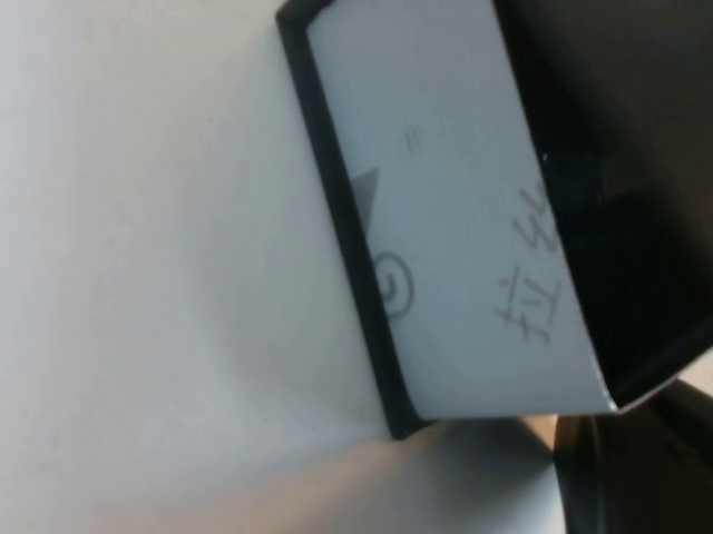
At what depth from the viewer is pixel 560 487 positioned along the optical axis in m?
0.112

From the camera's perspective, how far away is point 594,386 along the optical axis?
0.290ft

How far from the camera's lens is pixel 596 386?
0.088 m

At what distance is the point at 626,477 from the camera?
0.245 ft

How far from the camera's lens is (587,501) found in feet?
0.316

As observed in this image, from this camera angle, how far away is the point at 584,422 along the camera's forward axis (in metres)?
0.098

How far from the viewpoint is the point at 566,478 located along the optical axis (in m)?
0.108

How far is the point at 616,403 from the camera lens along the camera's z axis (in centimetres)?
8.8
